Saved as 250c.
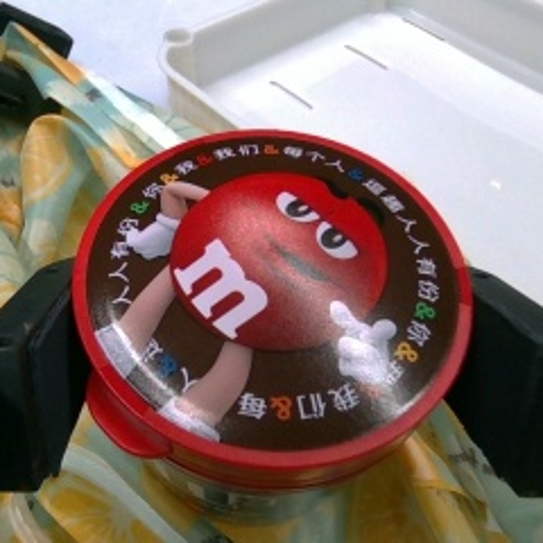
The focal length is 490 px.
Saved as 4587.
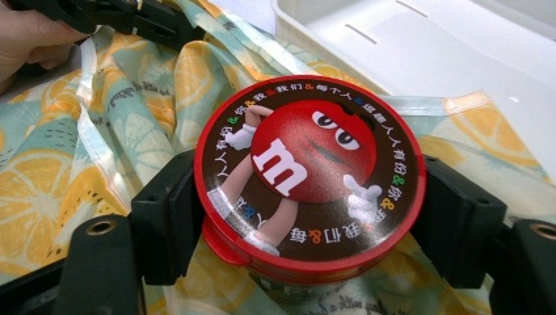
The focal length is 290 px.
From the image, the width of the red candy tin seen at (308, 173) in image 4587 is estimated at 2.4 inches.
